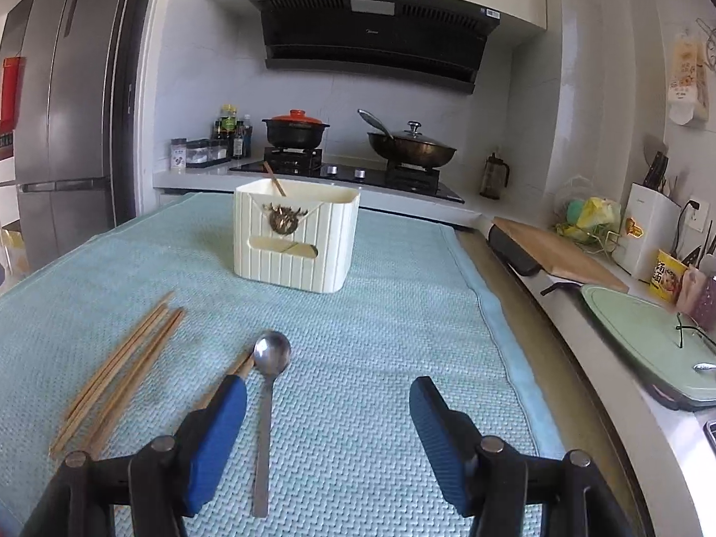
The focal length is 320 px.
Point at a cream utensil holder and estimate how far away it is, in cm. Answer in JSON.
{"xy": [295, 240], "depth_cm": 39.8}
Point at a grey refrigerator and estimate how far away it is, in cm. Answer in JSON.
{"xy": [84, 110], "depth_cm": 74.9}
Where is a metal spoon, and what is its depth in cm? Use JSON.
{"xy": [272, 351], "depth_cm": 28.8}
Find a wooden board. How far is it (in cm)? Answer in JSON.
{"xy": [559, 257], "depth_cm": 47.4}
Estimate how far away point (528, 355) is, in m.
0.346
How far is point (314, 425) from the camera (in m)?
0.241
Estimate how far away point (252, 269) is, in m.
0.432
